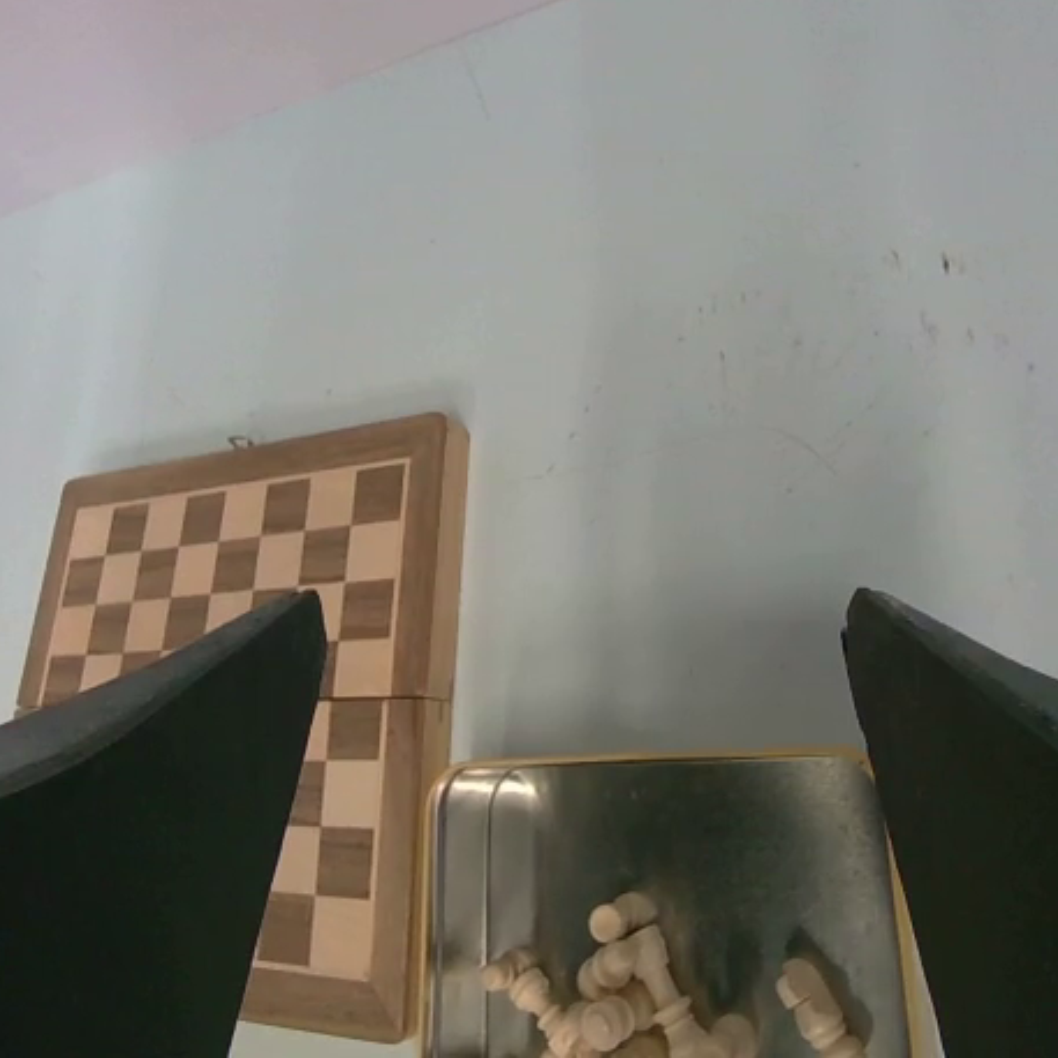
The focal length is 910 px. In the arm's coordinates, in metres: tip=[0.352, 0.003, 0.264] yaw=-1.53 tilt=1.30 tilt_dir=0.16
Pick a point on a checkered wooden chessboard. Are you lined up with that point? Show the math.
Checkered wooden chessboard: pixel (170, 549)
Going straight down, the gripper lands at: (842, 760)
Error right in the picture ≈ -0.359 m
Error up in the picture ≈ 0.133 m
Picture right, in the arm's axes = (cos(yaw), sin(yaw)) = (cos(-1.53), sin(-1.53)) = (0.041, -0.999)
Picture up, in the arm's axes = (-sin(yaw), cos(yaw)) = (0.999, 0.041)
Move = error right · picture right + error up · picture up = -0.359 · (0.041, -0.999) + 0.133 · (0.999, 0.041) = (0.118, 0.364) m
Goal = tip + move = (0.352, 0.003) + (0.118, 0.364) = (0.470, 0.367) m
Length of the move = √(0.118² + 0.364²) = 0.383 m
Lined up (within 0.02 m)? 0.383 ≥ 0.02, so no
